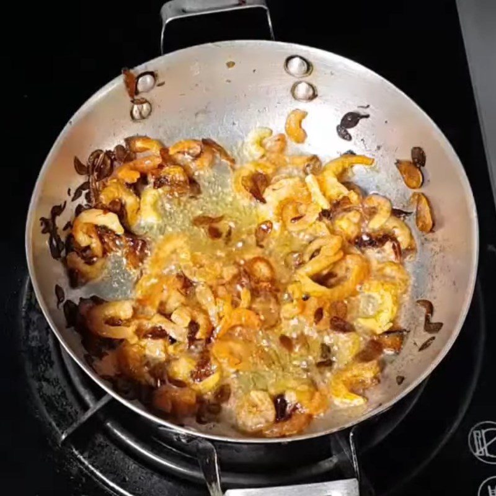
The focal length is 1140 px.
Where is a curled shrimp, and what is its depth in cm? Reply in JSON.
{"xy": [343, 287], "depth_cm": 67.4}
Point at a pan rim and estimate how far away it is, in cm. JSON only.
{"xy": [254, 439], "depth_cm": 56.6}
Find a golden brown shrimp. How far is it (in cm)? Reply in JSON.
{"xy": [89, 229], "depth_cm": 67.5}
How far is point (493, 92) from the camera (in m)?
0.734
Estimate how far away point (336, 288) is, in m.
0.671
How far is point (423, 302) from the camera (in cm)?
68.1
